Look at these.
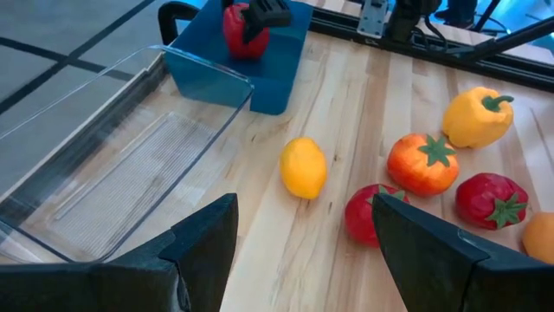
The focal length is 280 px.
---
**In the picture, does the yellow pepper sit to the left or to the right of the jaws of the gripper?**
right

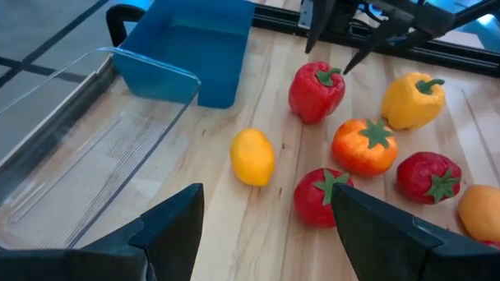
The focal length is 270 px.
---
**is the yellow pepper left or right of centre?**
right

